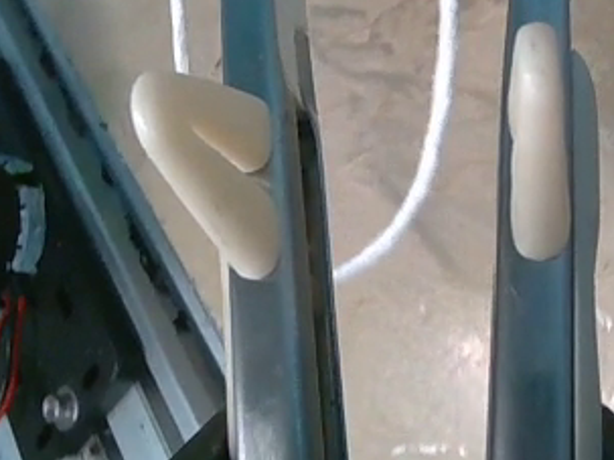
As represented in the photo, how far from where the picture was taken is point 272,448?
8.1 centimetres

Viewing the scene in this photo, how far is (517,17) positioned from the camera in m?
0.085

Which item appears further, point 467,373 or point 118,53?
point 118,53

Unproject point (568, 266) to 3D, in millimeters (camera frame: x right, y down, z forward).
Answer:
(27, 4, 80)

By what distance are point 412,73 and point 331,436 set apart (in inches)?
6.59

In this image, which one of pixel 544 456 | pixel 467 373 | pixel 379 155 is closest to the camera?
pixel 544 456

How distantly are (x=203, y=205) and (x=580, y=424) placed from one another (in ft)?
0.146

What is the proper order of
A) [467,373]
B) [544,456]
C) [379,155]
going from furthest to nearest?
1. [379,155]
2. [467,373]
3. [544,456]

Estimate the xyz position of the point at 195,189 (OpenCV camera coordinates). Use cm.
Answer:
(-1.1, -0.4, 8.5)

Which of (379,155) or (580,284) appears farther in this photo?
(379,155)

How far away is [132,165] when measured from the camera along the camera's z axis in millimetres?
322

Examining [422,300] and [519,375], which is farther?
[422,300]

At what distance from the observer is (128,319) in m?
0.306

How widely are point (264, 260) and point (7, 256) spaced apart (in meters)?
0.270

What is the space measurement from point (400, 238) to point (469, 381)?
0.046 metres

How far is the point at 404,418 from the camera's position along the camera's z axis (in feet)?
0.727

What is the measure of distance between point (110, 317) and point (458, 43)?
0.166m

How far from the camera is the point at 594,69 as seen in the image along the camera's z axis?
195 millimetres

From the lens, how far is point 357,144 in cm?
24.5

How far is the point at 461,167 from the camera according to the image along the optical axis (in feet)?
0.718

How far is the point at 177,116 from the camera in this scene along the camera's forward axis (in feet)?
0.276

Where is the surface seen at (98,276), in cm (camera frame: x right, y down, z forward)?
(-7.9, 1.7, 31.7)

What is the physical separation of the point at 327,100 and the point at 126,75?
0.368 ft
